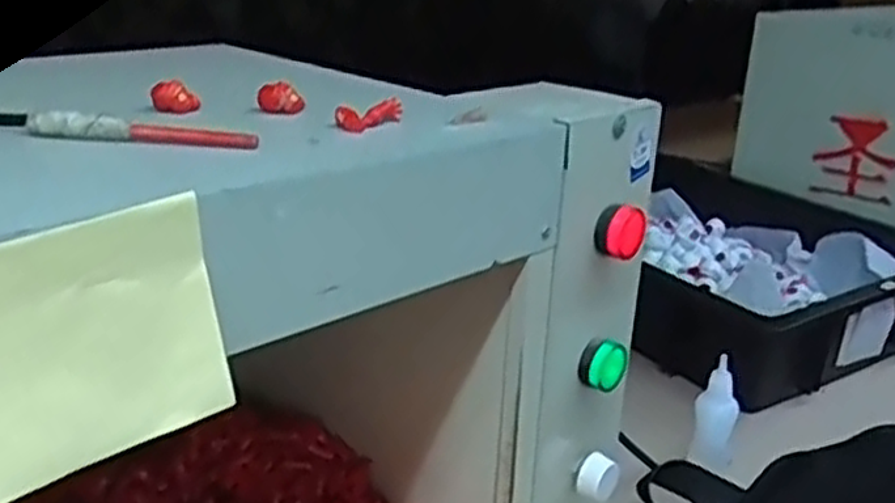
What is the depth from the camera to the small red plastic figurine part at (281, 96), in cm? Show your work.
Edges: (256, 100), (304, 100)
Actual size across the line of sight ≈ 2.2 cm
Size in pixels = 304 − 256 = 48 px
Focal length ≈ 920 px
Depth = focal length × actual size / size in pixels = 920 × 2.2 / 48 = 42.2 cm
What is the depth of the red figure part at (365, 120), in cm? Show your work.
Edges: (335, 122), (403, 110)
Actual size across the line of sight ≈ 3.1 cm
Size in pixels = √((403 − 335)² + (122 − 110)²) = 69 px
Depth = focal length × actual size / size in pixels = 920 × 3.1 / 69 = 41.3 cm
